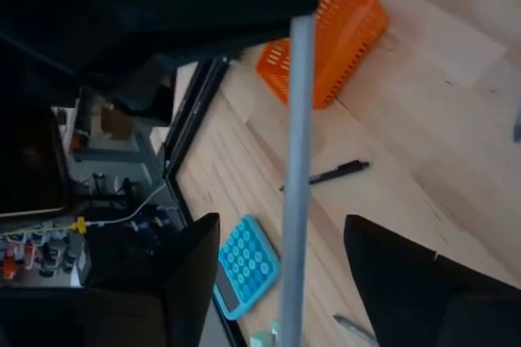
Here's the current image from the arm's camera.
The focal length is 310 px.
tool tip to the black pen at pixel <326, 173> ... 30 cm
